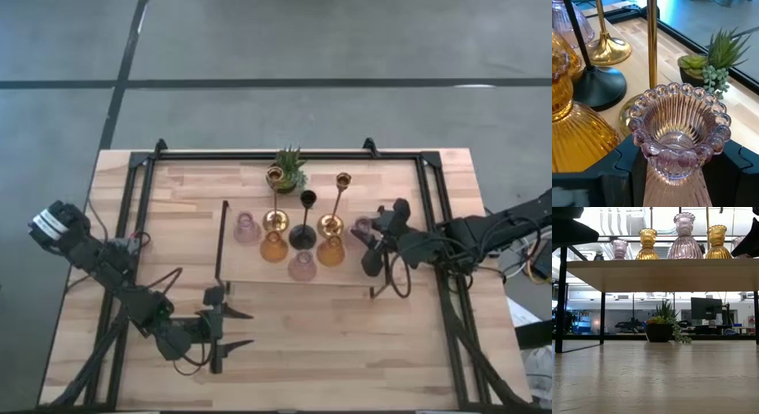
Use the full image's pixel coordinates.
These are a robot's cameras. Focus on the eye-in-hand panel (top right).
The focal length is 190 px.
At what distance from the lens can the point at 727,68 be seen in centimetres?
36.6

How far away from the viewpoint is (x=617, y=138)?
0.159m

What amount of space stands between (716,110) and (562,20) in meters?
0.268

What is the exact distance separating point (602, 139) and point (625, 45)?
0.164 metres

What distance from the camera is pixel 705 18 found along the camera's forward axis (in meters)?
2.705

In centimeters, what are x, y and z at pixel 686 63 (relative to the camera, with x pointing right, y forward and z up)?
(6.4, 38.4, 8.2)

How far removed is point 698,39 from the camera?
228.7 centimetres

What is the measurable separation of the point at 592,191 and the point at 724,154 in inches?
2.11

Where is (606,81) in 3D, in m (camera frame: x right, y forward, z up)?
(-0.051, 0.196, 0.023)

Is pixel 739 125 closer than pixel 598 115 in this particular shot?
No

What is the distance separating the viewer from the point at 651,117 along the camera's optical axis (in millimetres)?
79

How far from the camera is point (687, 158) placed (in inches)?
2.46

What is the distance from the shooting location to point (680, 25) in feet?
8.422

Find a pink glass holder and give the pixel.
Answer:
[677,135]

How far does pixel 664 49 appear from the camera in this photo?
1.805 ft

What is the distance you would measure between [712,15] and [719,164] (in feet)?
10.227

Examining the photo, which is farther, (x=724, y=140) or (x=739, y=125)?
(x=739, y=125)

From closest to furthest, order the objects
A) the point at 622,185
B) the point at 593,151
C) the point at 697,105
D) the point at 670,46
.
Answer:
the point at 622,185 < the point at 697,105 < the point at 593,151 < the point at 670,46
